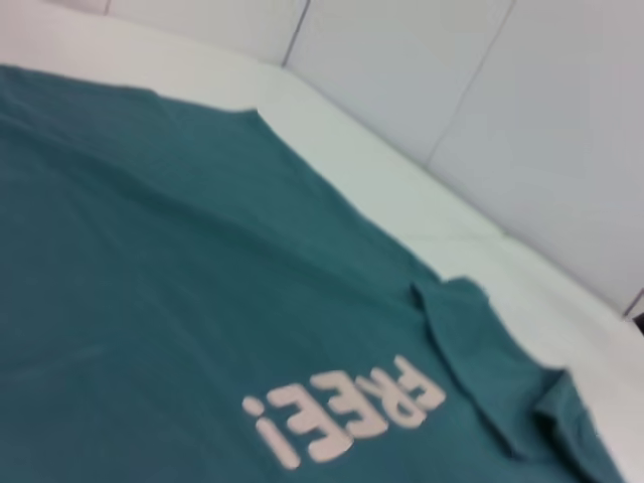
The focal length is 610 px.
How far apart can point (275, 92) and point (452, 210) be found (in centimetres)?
35.4

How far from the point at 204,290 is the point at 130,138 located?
234 mm

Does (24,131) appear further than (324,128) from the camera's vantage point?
No

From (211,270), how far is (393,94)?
700 mm

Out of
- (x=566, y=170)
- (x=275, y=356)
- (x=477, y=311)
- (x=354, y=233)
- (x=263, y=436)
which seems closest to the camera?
(x=263, y=436)

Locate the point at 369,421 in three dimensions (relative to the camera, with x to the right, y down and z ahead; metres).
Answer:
(0.034, 0.110, 0.383)

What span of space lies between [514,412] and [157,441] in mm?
284

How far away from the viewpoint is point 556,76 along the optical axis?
2.900 ft

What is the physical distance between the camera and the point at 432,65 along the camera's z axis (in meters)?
1.009

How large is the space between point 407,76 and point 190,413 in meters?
0.838

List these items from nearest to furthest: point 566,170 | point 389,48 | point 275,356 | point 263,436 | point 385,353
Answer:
point 263,436 < point 275,356 < point 385,353 < point 566,170 < point 389,48

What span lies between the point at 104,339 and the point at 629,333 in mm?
671

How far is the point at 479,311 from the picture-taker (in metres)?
0.546

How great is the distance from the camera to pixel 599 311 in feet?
2.616

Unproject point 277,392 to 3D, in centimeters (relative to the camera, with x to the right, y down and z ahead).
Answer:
(-2.3, 8.8, 36.5)

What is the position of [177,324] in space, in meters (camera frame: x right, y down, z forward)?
(-0.085, 0.049, 0.379)

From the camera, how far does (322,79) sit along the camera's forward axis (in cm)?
115.4

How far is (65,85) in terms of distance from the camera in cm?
62.9

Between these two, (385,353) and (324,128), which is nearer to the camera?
(385,353)

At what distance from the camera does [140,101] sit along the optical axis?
0.684m

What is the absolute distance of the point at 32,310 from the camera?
335 millimetres

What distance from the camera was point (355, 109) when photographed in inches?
43.69

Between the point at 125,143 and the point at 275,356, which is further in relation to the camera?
the point at 125,143
